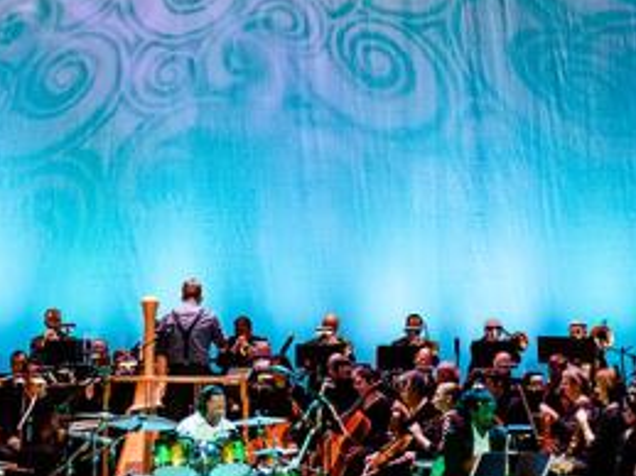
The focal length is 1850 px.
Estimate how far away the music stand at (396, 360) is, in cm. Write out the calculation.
Edges: (375, 358), (414, 358)
True size ≈ 33.7 cm
Size in pixels = 414 − 375 = 39 px
Depth = focal length × true size ÷ size in pixels = 1850 × 33.7 ÷ 39 = 1598.6 cm
